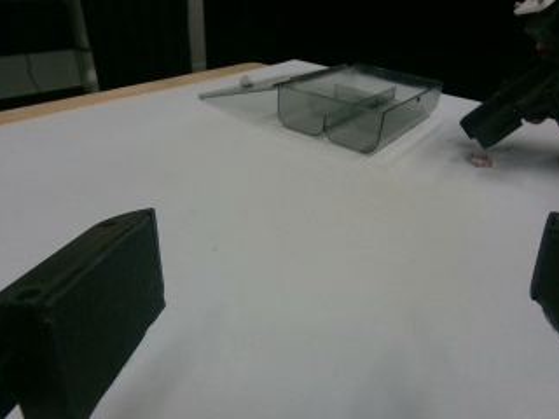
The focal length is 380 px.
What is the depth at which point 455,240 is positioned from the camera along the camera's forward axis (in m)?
0.255

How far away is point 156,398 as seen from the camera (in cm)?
15.7

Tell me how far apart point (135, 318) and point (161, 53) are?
1212 mm

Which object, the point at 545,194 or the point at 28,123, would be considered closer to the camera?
the point at 545,194

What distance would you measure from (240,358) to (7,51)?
3.931 feet

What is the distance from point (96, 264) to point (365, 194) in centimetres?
25.4

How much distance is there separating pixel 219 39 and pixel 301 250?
1.059 metres

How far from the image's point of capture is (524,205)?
30.0 centimetres

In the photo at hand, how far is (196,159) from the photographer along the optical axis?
33.9cm

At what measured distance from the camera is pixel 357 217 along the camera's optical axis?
274mm

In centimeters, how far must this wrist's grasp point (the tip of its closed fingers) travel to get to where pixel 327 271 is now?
11.5

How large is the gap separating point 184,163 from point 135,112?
0.140m

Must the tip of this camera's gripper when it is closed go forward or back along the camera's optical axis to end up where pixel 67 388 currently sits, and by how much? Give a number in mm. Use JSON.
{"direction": "back", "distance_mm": 48}

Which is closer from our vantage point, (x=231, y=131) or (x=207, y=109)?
(x=231, y=131)

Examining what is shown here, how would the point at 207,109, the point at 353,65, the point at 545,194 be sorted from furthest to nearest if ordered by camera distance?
the point at 353,65, the point at 207,109, the point at 545,194

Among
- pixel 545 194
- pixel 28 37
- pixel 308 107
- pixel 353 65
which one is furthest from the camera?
pixel 28 37

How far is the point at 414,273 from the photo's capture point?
0.738 ft

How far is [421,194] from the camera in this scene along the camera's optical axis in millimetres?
306

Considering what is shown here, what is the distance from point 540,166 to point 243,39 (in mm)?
911

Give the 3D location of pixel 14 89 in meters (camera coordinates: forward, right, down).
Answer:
(1.088, -0.717, -0.326)

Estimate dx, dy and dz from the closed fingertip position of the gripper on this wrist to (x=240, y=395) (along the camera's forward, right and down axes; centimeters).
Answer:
(4.6, -3.5, 7.0)

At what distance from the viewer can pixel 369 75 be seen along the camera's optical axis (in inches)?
20.53

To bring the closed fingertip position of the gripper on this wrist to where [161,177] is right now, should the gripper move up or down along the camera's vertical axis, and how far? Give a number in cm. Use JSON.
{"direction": "up", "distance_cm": 3.3}

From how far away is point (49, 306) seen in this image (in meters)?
0.060

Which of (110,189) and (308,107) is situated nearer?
(110,189)

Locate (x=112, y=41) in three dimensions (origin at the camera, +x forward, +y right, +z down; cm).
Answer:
(108.2, -45.8, -46.5)

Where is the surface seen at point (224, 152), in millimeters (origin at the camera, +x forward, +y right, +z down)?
(356, -50, -52)
